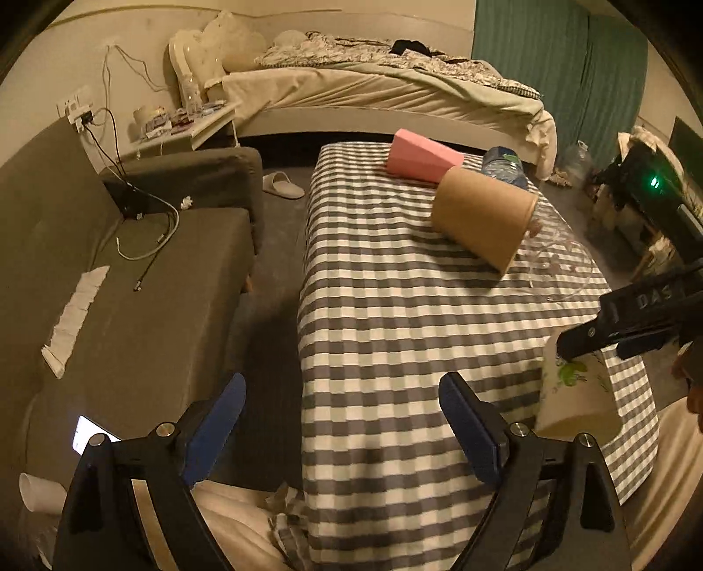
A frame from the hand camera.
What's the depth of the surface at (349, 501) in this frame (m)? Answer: 0.127m
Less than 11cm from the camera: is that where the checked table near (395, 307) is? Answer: No
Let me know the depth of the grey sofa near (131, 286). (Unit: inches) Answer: 19.0in
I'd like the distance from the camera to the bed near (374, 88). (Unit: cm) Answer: 99.2cm
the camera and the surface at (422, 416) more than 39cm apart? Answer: No
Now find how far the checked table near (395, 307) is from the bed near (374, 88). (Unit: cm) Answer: 129.0cm
